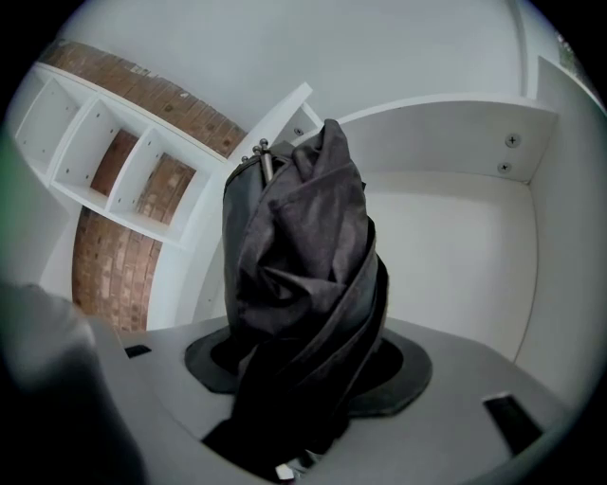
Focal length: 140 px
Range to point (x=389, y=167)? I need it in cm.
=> 14 cm
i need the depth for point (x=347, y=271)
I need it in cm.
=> 6 cm
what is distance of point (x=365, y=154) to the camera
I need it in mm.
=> 144 mm
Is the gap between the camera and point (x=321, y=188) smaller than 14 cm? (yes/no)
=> yes
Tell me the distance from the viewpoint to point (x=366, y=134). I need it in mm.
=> 120 mm
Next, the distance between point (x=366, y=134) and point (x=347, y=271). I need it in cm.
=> 14 cm
